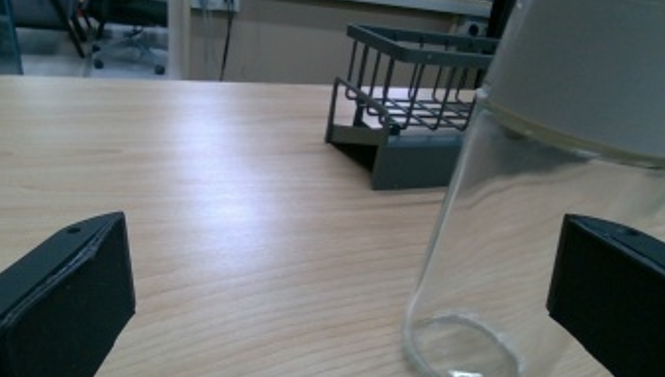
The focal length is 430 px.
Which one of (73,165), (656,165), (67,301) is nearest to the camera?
(67,301)

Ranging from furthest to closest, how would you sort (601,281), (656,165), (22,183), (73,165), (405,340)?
(73,165)
(22,183)
(405,340)
(656,165)
(601,281)

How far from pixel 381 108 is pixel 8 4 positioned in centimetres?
179.4

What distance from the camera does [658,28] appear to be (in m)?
0.109

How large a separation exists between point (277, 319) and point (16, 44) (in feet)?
6.184

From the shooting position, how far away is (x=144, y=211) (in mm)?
250

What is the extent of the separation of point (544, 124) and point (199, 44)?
157.0cm

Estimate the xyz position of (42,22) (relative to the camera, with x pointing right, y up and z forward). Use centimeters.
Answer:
(-183.5, 105.0, 257.0)

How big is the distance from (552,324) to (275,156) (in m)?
0.246

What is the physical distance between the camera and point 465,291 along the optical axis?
15.0 centimetres

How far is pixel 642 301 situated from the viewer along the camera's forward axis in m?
0.077

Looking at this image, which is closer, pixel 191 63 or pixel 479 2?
pixel 191 63

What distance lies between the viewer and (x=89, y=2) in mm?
2656

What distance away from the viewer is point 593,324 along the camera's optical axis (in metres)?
0.087

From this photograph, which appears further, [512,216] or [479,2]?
[479,2]

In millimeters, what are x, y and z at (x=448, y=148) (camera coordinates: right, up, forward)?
(86, 30, 329)

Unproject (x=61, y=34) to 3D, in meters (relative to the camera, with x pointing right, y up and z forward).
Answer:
(-2.014, 1.148, 3.036)

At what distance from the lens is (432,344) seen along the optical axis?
16.6cm

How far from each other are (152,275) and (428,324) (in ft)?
0.432

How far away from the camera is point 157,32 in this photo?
311.5 cm

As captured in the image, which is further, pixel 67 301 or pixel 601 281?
pixel 601 281

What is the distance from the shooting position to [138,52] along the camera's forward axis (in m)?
3.020

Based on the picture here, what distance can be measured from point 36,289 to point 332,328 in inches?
5.97
